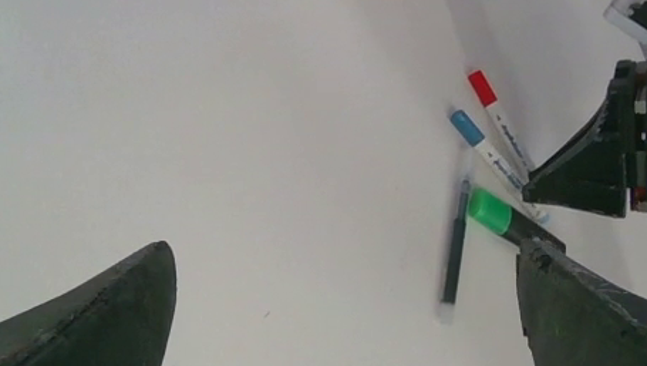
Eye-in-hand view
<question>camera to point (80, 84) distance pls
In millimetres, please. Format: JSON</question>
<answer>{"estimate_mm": 350}</answer>
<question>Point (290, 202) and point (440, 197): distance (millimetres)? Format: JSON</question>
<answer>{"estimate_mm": 129}</answer>
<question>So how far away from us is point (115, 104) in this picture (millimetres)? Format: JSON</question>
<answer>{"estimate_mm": 357}</answer>
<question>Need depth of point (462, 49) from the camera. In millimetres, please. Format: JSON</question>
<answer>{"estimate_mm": 521}</answer>
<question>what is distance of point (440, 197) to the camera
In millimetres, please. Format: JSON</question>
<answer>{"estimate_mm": 464}</answer>
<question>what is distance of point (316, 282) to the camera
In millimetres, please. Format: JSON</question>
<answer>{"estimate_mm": 394}</answer>
